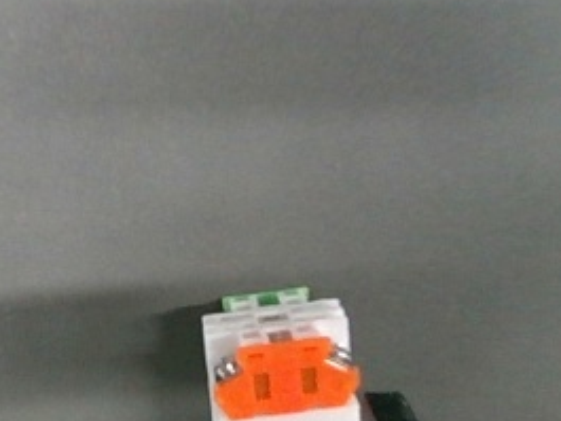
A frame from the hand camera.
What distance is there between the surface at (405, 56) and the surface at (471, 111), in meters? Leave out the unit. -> 0.024
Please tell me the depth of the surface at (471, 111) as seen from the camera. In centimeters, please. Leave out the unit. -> 22.5
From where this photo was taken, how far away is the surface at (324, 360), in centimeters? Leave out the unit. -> 21.3
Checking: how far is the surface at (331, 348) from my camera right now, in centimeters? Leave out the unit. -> 21.6
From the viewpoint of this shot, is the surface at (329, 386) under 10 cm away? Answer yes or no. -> No
